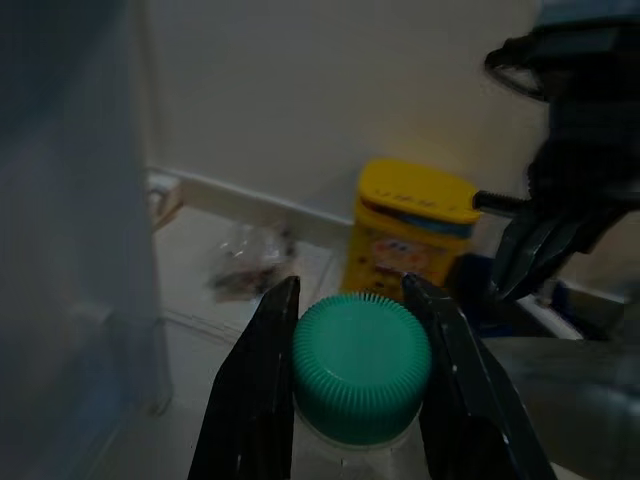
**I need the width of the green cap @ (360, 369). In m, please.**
0.026m

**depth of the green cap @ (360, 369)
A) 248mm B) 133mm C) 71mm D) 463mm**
C)

